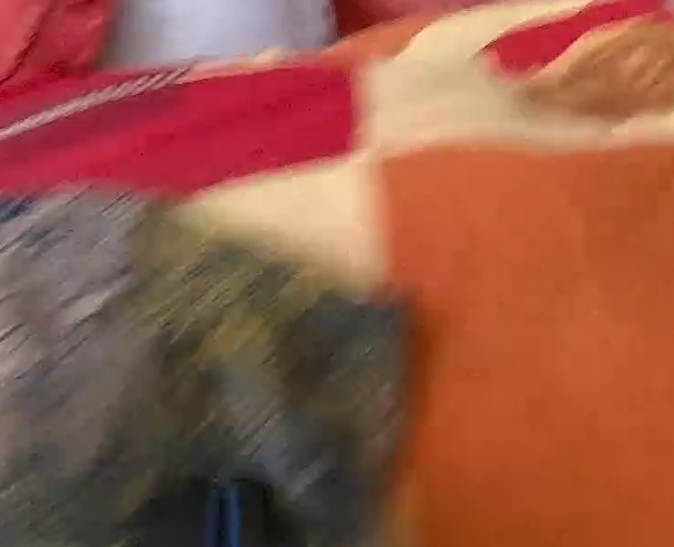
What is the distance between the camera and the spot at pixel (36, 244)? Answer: 15.6 cm.
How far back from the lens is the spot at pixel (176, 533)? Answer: 9.0 cm.
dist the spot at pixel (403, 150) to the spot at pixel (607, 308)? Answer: 8.3 cm.
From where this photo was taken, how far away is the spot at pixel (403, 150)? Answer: 18.5 cm.
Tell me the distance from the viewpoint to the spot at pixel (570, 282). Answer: 14.5 cm.
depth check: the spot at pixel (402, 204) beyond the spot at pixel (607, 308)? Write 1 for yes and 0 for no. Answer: 1
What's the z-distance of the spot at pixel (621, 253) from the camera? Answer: 15.4 cm.
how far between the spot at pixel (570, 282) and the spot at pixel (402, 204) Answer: 5.3 cm.
